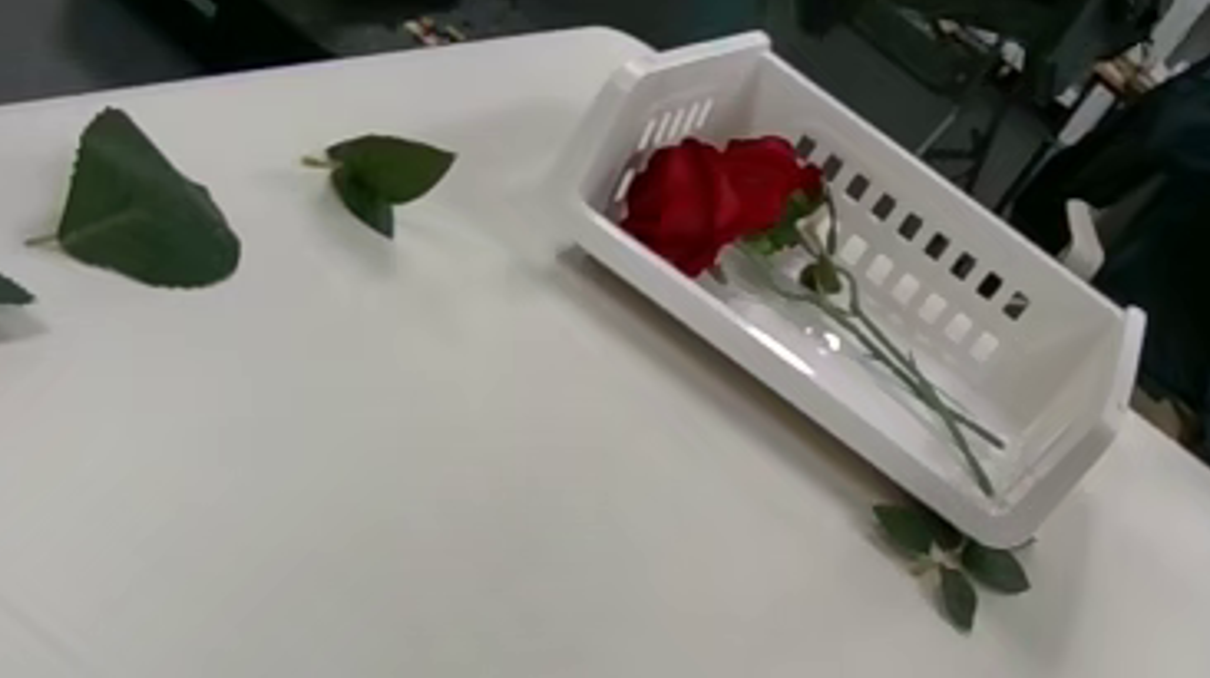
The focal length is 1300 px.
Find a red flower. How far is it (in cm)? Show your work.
Location: (685, 206)
Endpoints: (686, 143), (743, 235)
Size in the image = √((743 - 686)² + (235 - 143)²) = 108 px
Actual size ≈ 7.1 cm
Depth = focal length × actual size / size in the image = 1300 × 7.1 / 108 = 85.5 cm
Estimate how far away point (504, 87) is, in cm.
96.8
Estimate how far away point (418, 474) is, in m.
0.588
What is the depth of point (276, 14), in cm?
223.1
